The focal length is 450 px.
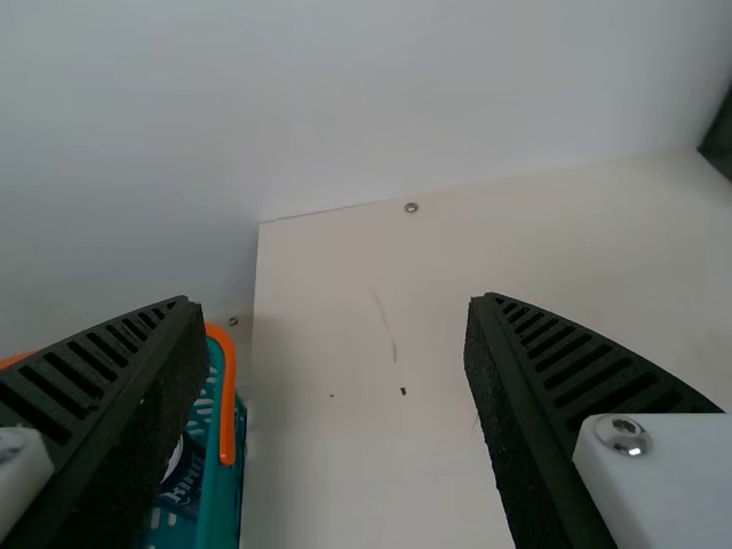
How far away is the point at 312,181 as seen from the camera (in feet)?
1.534

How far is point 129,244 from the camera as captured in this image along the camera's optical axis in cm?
50.4

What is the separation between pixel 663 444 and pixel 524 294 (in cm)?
34.7

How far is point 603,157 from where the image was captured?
0.482 meters

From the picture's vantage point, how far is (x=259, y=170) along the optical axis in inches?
17.76

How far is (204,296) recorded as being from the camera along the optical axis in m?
0.583

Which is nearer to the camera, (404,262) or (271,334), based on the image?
(271,334)

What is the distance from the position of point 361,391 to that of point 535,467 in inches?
11.87

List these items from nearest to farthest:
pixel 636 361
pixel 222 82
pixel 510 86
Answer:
1. pixel 636 361
2. pixel 222 82
3. pixel 510 86

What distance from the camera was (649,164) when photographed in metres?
0.475

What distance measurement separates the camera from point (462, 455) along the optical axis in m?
0.321

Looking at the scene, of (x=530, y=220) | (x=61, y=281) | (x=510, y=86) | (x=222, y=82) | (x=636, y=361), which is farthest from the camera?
(x=61, y=281)

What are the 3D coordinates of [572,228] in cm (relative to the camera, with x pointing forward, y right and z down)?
(43.6, 20.3, -3.9)

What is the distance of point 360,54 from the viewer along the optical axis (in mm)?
375

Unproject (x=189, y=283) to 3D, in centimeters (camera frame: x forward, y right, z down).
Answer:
(56.0, -22.3, 1.9)

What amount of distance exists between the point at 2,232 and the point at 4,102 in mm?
164

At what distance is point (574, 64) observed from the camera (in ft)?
1.315

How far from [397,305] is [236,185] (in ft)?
0.685

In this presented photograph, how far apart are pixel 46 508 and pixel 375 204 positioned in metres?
0.449

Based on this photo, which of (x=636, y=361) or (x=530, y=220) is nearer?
(x=636, y=361)

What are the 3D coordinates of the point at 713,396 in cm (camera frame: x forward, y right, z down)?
(32.1, 25.2, 9.4)

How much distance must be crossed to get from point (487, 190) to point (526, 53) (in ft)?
0.465

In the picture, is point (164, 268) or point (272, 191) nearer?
point (272, 191)
